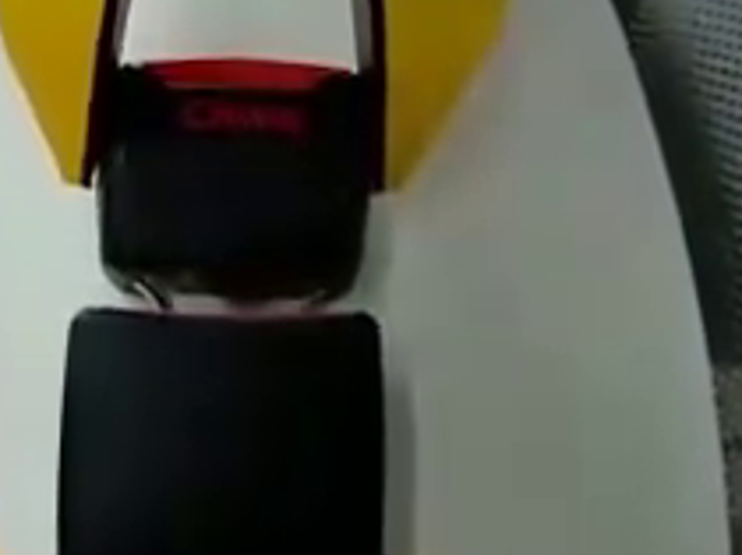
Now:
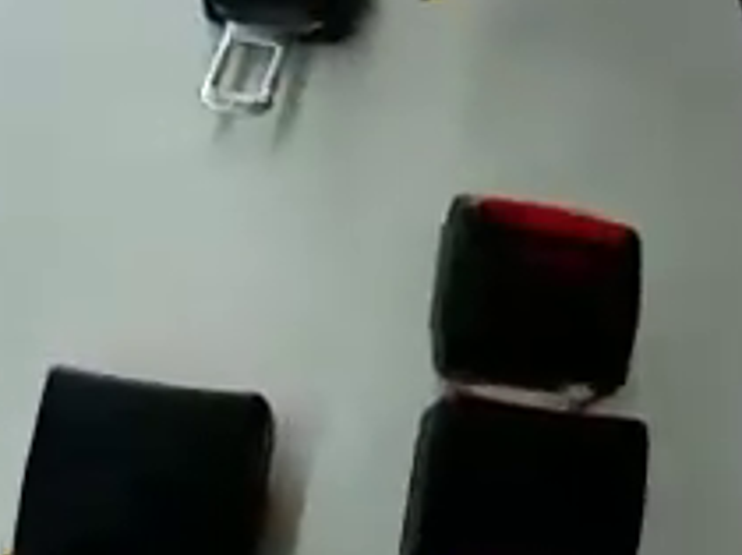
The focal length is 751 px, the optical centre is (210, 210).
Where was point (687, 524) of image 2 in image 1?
[518, 455]
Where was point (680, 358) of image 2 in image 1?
[484, 241]
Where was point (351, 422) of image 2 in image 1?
[48, 369]
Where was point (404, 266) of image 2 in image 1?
hidden
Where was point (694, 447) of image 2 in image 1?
[516, 352]
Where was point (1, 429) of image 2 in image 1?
out of view
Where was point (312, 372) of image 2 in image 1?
out of view
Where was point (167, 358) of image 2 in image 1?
out of view
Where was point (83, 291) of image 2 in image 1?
out of view
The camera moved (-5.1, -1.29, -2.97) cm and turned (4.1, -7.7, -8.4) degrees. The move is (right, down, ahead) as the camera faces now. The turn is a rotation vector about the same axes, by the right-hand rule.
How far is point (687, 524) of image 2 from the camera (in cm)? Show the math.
Same point in image 1: (518, 455)
Lens distortion: too large to triangulate
Estimated depth ≈ 14.8 cm
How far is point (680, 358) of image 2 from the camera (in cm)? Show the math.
Same point in image 1: (484, 241)
Lens distortion: too large to triangulate
Estimated depth ≈ 17.0 cm
